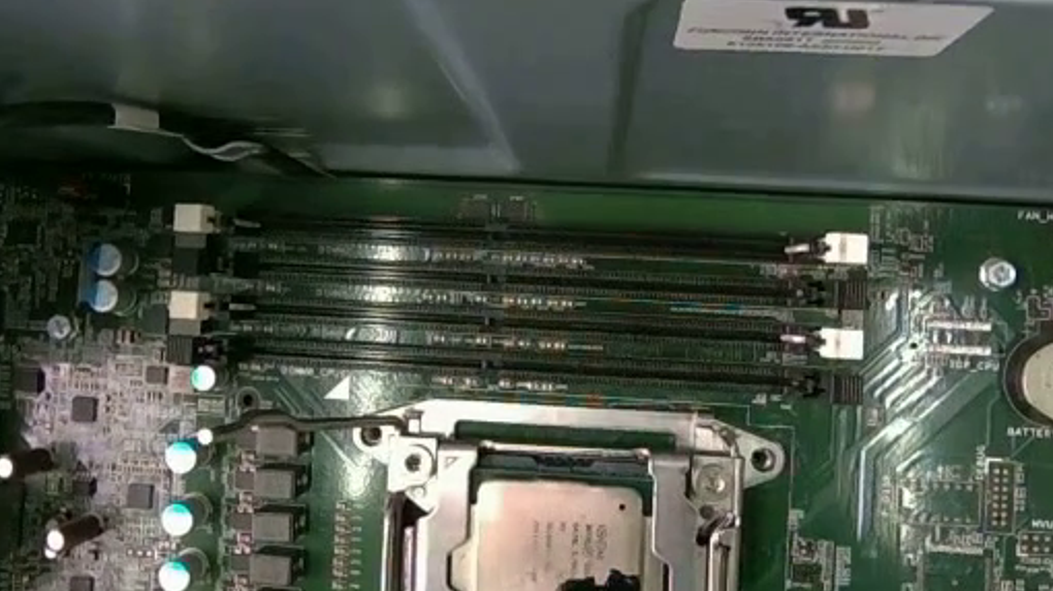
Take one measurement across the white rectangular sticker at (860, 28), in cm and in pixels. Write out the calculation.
Actual size ≈ 3.0 cm
Opposite edges: (680, 22), (965, 32)
Size in pixels = √((965 − 680)² + (32 − 22)²) = 285 px
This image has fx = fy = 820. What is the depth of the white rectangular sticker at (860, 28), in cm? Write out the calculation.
Depth = focal length × actual size / size in pixels = 820 × 3.0 / 285 = 8.6 cm
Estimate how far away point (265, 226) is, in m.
0.20
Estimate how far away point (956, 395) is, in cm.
19.0
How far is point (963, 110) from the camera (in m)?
0.12
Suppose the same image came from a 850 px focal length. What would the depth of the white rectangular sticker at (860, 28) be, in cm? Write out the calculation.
Depth = focal length × actual size / size in pixels = 850 × 3.0 / 285 = 8.9 cm
